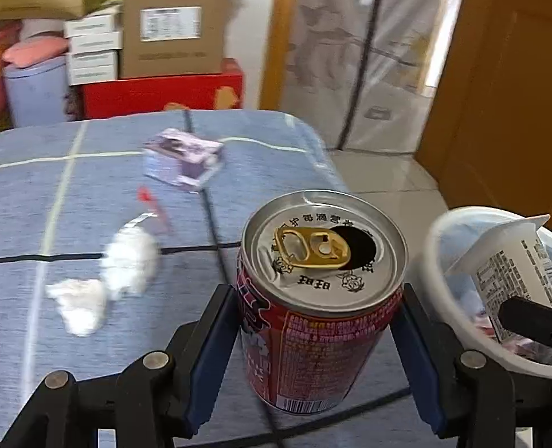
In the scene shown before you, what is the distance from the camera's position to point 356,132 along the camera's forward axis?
1.486 metres

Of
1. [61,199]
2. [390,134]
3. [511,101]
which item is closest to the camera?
[61,199]

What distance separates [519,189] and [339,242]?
1.029 metres

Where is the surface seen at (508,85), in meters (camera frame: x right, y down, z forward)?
(0.744, -0.444, 0.892)

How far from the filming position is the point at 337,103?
1.379 meters

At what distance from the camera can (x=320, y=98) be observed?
4.414ft

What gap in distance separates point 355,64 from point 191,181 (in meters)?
1.162

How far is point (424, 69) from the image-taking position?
4.351 ft

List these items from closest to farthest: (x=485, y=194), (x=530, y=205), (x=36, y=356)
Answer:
(x=36, y=356) < (x=530, y=205) < (x=485, y=194)

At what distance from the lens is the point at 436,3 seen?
112.0 cm

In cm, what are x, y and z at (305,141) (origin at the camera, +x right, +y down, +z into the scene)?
(4.0, -11.6, 48.3)

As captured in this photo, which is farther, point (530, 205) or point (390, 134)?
point (390, 134)

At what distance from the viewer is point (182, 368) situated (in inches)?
3.10

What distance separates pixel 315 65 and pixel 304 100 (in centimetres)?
15.3

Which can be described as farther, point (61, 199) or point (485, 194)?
point (485, 194)

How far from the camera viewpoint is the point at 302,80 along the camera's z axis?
1.276 metres

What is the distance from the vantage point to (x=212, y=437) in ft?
0.567

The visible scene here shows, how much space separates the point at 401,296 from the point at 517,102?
1.100 meters

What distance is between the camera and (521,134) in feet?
2.753

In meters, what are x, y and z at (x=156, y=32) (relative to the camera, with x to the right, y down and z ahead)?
(-0.274, -0.410, 0.661)

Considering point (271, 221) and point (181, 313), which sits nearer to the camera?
point (271, 221)

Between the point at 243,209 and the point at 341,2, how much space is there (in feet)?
3.664

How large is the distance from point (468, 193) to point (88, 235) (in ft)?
4.063
